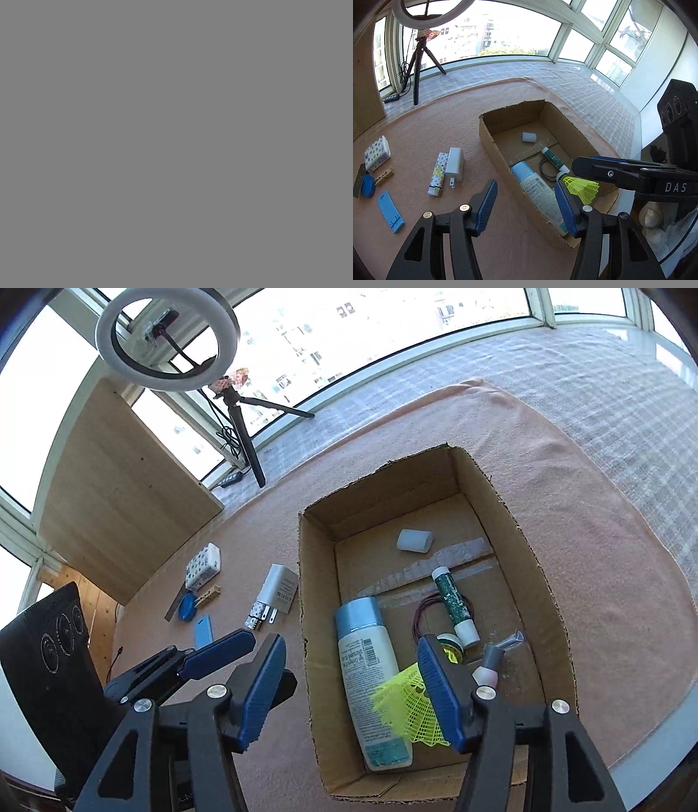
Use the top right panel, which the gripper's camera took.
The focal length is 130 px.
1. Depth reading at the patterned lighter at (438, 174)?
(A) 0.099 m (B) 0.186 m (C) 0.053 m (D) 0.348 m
B
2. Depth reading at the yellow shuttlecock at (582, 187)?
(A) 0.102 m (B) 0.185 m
B
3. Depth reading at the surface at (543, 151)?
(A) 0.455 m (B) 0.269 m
B
